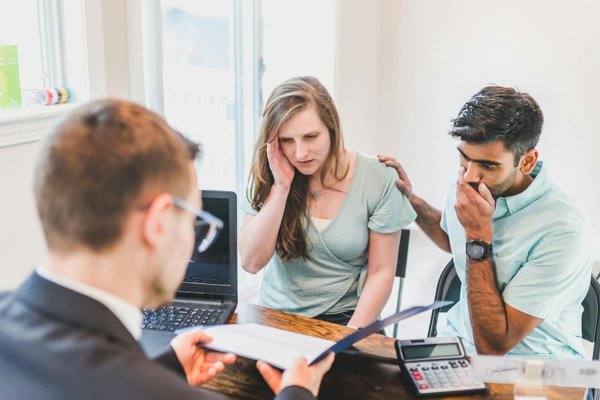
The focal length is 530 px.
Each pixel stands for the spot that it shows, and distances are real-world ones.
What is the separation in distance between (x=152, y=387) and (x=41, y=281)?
191 mm

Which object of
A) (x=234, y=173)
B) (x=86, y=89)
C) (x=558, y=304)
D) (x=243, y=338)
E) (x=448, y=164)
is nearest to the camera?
(x=243, y=338)

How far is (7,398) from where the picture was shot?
623 mm

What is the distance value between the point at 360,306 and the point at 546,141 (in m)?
2.37

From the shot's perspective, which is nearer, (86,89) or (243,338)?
(243,338)

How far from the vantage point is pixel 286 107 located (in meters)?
1.50

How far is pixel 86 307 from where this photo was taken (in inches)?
25.5

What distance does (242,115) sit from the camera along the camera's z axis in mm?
2754

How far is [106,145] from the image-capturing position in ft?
2.02

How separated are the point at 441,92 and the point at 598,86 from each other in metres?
0.94

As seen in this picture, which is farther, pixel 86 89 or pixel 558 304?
pixel 86 89

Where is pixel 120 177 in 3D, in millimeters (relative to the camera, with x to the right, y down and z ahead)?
(-211, -26, 621)

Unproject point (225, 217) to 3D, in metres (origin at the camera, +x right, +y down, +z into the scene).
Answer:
(-0.18, 0.04, 1.25)

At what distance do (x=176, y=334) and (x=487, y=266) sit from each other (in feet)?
2.64

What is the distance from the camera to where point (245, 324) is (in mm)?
1207

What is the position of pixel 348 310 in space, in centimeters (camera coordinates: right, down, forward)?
(15, 33, 156)

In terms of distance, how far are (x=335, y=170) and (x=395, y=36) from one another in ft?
7.99

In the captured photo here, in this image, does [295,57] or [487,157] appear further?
[295,57]

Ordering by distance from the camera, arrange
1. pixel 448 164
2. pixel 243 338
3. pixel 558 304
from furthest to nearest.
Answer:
pixel 448 164
pixel 558 304
pixel 243 338

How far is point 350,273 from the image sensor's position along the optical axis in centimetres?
157

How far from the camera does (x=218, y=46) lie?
2576 millimetres

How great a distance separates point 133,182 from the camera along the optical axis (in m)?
0.63

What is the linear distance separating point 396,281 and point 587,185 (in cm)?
132
